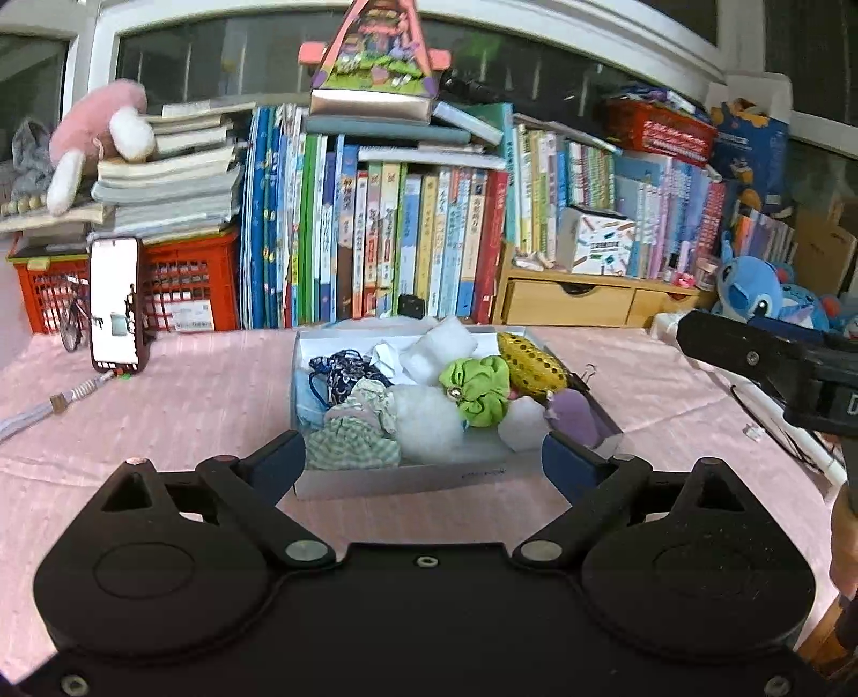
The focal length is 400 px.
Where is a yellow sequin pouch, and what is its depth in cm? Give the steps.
Location: (531, 365)
Opposite edges: (499, 349), (560, 391)
Apparent span = √((560 − 499)² + (391 − 349)²) = 74 px
True span ≈ 6.9 cm
Depth = focal length × true span / apparent span = 400 × 6.9 / 74 = 37.3 cm
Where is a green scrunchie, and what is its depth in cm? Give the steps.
Location: (478, 389)
Opposite edges: (474, 358), (474, 427)
Apparent span = 427 − 358 = 69 px
True span ≈ 6.2 cm
Depth = focal length × true span / apparent span = 400 × 6.2 / 69 = 35.9 cm
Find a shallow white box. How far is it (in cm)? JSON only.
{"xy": [376, 483], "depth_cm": 28.4}
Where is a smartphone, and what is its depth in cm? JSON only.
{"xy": [116, 303], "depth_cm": 36.2}
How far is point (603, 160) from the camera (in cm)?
56.8
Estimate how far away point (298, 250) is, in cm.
50.3
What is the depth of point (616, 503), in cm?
7.2
